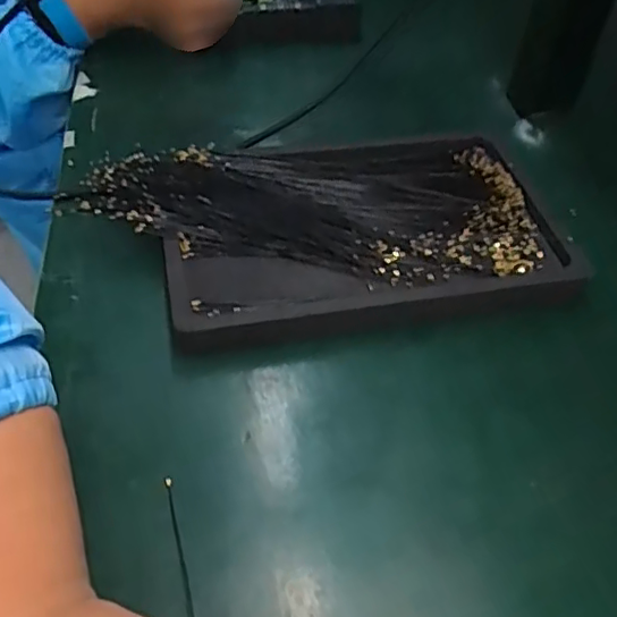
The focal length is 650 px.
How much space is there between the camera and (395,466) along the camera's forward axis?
32.3 centimetres

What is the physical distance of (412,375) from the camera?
35.7cm

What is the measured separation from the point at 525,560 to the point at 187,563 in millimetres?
152

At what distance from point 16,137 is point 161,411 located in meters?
0.367

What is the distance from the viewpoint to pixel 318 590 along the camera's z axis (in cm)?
28.2

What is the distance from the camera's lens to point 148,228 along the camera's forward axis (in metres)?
0.386

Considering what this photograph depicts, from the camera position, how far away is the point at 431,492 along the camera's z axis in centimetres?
31.6

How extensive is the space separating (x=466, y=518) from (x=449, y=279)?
13.9 cm

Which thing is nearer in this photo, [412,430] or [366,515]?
[366,515]

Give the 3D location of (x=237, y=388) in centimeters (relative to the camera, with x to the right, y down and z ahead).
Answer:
(-3.8, 4.3, 34.9)

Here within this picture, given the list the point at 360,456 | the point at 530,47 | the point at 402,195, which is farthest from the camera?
the point at 530,47

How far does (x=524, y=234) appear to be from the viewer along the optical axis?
415mm

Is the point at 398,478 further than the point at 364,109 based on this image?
No

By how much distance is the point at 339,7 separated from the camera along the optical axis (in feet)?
1.972

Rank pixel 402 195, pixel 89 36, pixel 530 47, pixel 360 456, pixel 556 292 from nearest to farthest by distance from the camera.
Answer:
pixel 360 456 < pixel 556 292 < pixel 402 195 < pixel 530 47 < pixel 89 36

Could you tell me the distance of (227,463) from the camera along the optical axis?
31.7 centimetres

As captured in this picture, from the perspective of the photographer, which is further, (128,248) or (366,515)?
(128,248)

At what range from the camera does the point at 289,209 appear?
0.411 m

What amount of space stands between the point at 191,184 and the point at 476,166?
0.192 meters

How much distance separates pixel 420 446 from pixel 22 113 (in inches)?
17.35

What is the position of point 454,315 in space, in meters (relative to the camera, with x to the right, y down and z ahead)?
(0.084, 0.004, 0.372)

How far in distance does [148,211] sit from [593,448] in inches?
11.05

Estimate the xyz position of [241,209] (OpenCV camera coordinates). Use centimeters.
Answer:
(-4.3, -6.3, 41.1)
